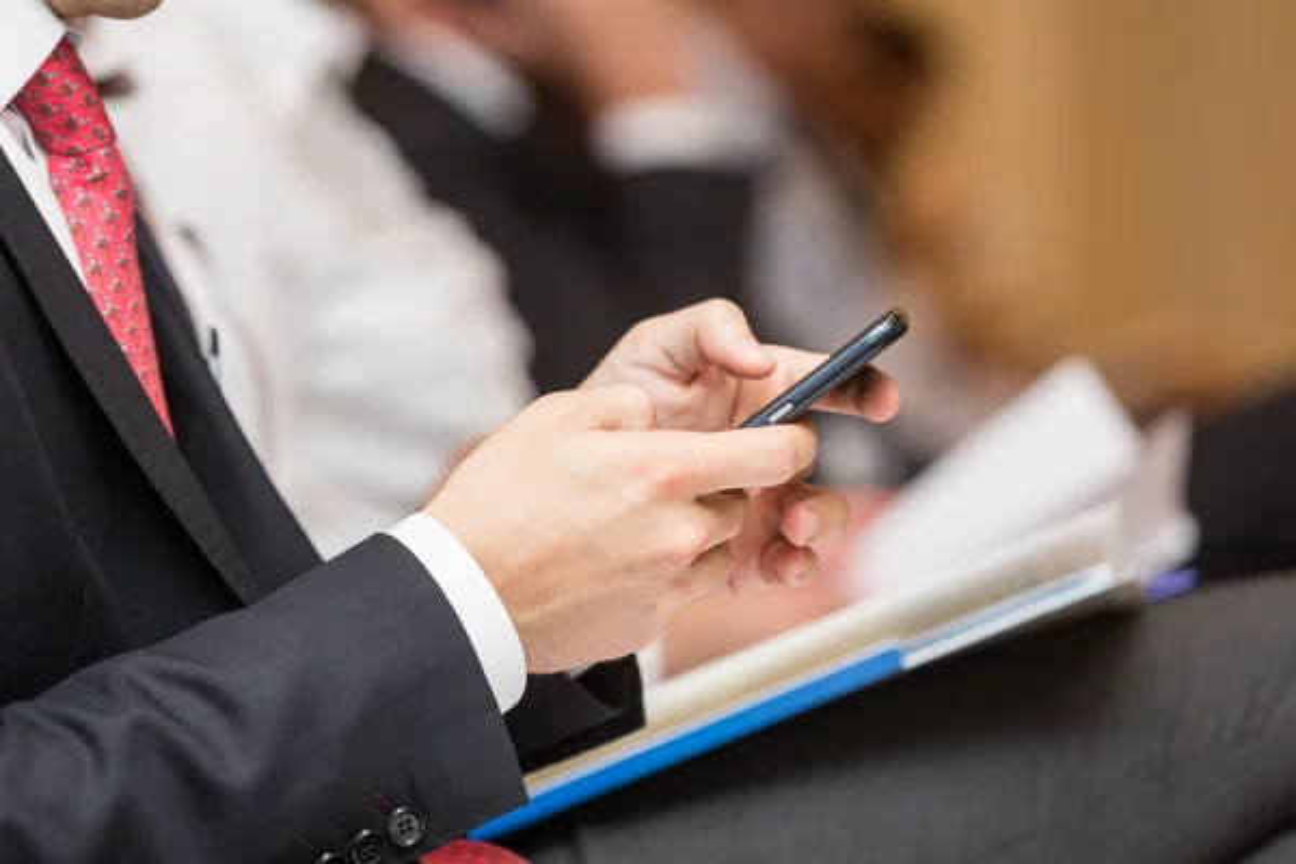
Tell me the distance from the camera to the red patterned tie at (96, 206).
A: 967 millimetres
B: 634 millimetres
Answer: A
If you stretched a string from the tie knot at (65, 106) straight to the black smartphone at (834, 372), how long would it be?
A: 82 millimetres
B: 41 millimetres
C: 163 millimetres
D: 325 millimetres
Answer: D
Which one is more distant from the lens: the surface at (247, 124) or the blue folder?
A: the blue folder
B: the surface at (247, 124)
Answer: B
